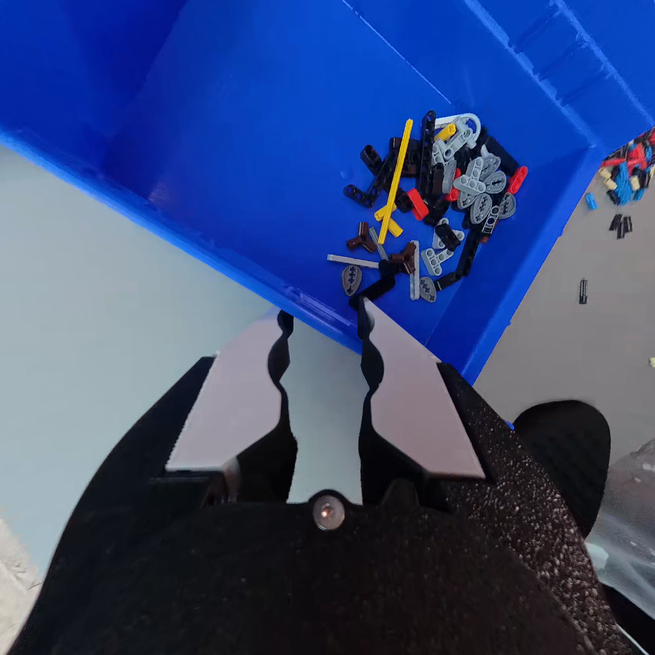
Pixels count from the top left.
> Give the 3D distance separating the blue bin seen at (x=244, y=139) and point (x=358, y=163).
0.081 meters
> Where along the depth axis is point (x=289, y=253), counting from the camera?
0.207 meters
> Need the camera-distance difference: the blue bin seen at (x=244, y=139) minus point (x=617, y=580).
-0.178 meters
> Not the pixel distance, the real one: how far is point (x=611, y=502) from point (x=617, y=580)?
0.119 meters
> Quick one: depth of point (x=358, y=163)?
0.211 meters
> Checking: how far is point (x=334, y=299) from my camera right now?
0.220 meters
